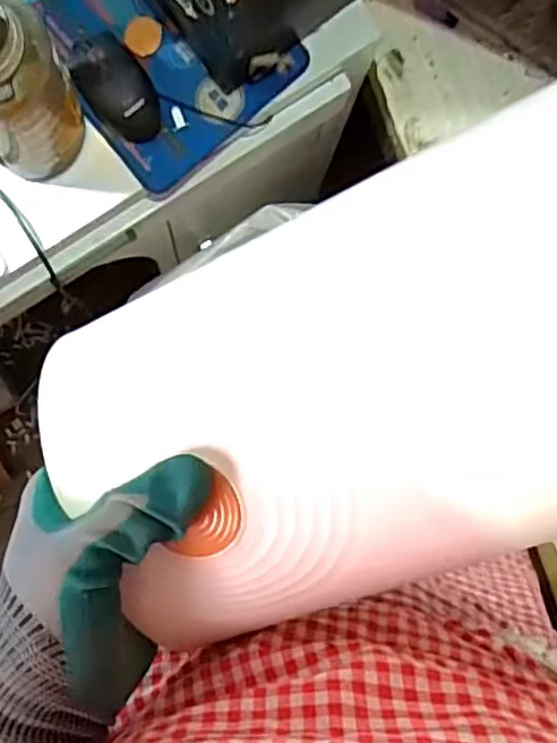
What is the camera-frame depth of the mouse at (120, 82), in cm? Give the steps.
Edges: (85, 39), (148, 142)
Actual size parallel to the image plane: about 12.2 cm
Size in pixels = sqrt((148 - 85)^2 + (142 - 39)^2) = 121 px
Focal length: about 710 px
Depth = focal length * actual size / size in pixels = 710 * 12.2 / 121 = 71.6 cm
